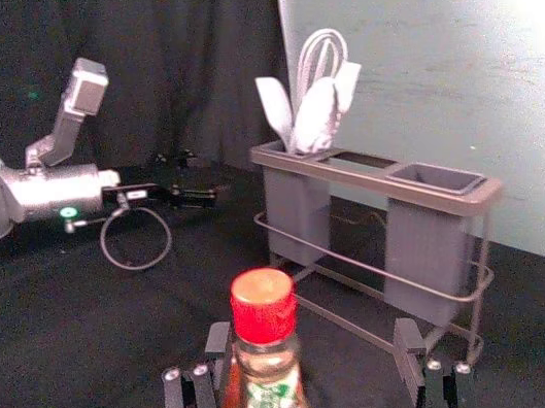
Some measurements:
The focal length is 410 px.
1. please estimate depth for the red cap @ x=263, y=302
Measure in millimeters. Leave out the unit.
183
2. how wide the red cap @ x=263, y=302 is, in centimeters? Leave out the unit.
3.0
